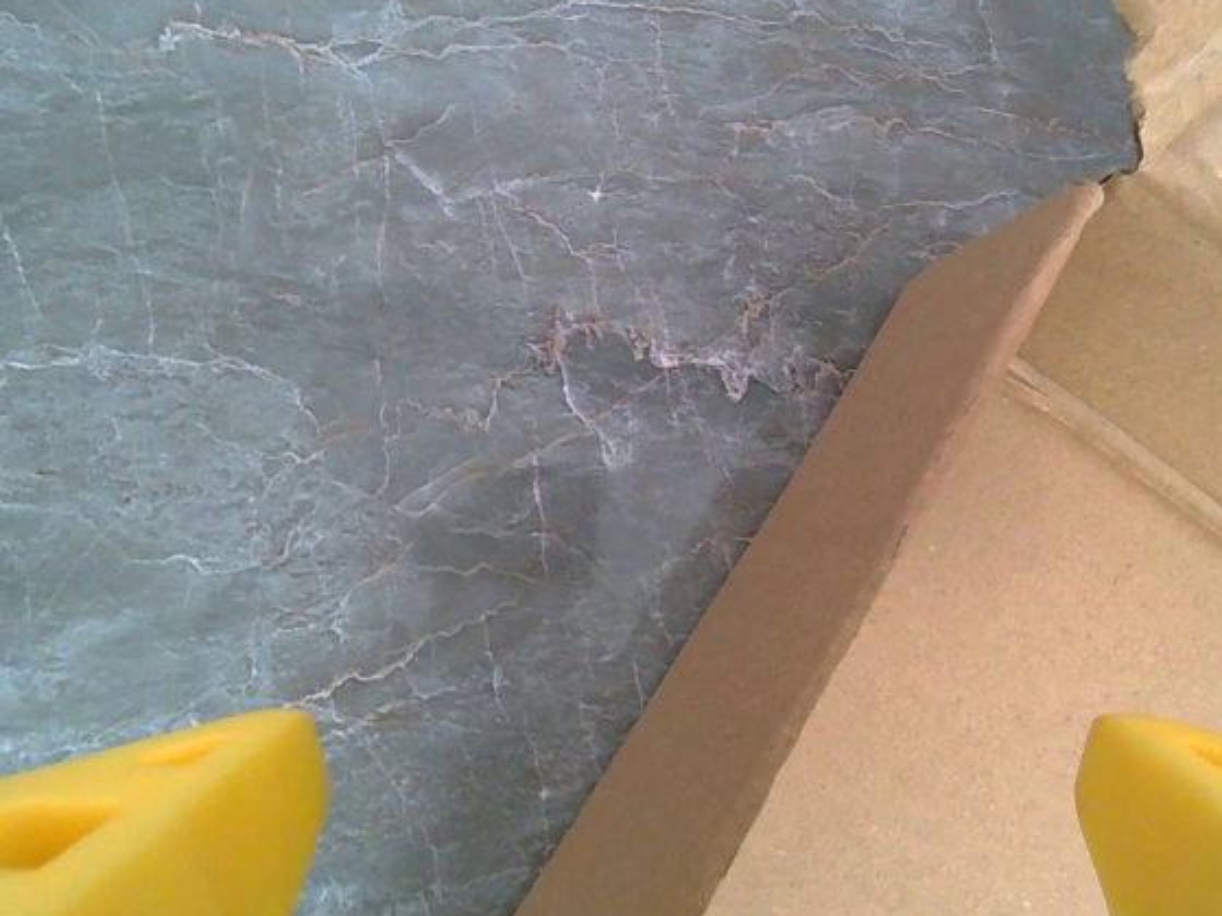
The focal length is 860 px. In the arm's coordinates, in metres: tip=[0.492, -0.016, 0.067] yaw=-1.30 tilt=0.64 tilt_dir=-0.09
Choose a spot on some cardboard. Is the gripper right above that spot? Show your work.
Cardboard: at (628, 882)
Going straight down, the gripper lands at: (625, 684)
Offset right in the image ≈ -0.006 m
Offset up in the image ≈ -0.018 m
Image right, in the arm's axes = (cos(yaw), sin(yaw)) = (cos(-1.30), sin(-1.30)) = (0.267, -0.964)
Image up, in the arm's axes = (-sin(yaw), cos(yaw)) = (0.964, 0.267)
Move = offset right × image right + offset up × image up = -0.006 × (0.267, -0.964) + (-0.018) × (0.964, 0.267) = (-0.019, 0.001) m
Target = tip + move = (0.492, -0.016) + (-0.019, 0.001) = (0.473, -0.015) m
Length of the move = √((-0.019)² + 0.001²) = 0.019 m
Lined up (within 0.02 m)? 0.019 < 0.02, so yes
